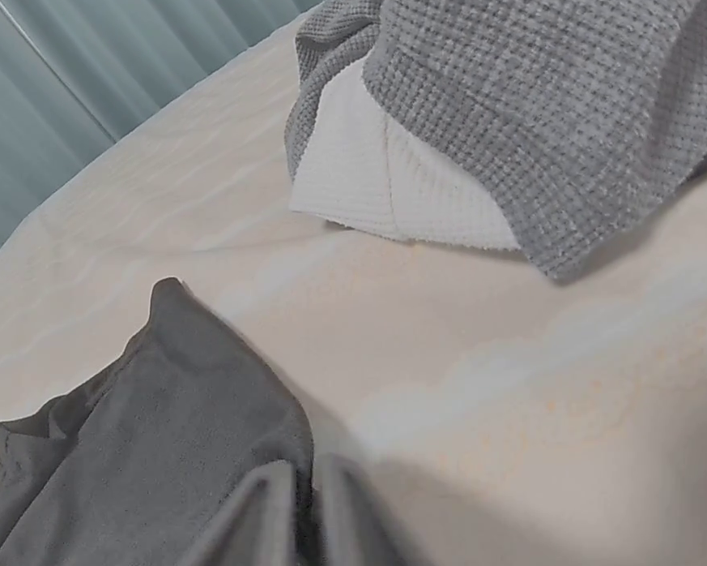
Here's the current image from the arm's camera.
Along the camera's viewing axis, point 73,41 is 1065 mm out.
The 3D distance between point 351,212 and point 518,32 comes to 86 mm.
Point 679,250 is at a depth of 99 mm.
